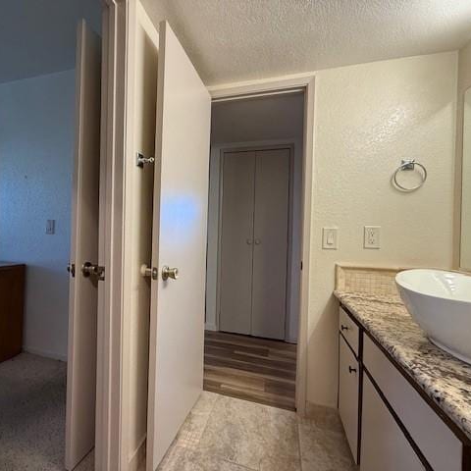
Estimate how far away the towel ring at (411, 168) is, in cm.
133.8
